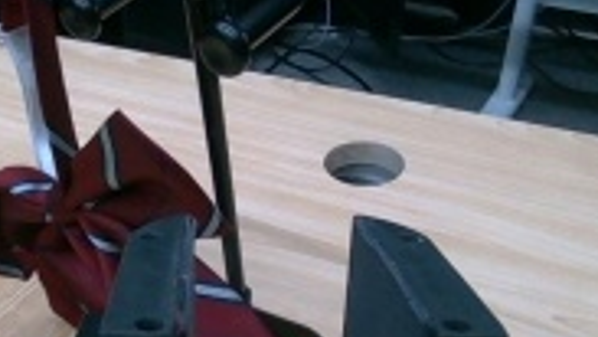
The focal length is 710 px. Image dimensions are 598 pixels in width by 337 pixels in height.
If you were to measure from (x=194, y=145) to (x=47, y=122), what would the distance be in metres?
0.24

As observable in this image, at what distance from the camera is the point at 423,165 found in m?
0.46

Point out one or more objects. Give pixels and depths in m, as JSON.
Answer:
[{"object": "black metal rack", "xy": [210, 106], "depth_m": 0.255}, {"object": "dark red necktie", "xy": [80, 230], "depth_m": 0.266}]

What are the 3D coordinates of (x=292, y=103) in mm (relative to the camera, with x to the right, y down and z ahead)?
(-6, -46, 524)

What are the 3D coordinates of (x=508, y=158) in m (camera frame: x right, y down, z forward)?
(0.128, -0.005, 0.461)

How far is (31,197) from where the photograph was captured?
265 mm

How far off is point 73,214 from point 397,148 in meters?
0.26

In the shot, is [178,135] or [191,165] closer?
[191,165]

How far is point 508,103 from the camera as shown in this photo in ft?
5.54

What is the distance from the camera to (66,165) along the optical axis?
0.811 feet

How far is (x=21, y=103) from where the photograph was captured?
21.09 inches

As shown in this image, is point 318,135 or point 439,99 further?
point 439,99

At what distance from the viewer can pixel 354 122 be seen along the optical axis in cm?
49.9

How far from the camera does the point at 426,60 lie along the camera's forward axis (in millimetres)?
1951

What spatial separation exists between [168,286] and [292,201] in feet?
1.14

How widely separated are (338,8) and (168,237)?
1.96 metres

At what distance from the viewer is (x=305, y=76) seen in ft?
6.21

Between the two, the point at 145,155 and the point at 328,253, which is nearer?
the point at 145,155
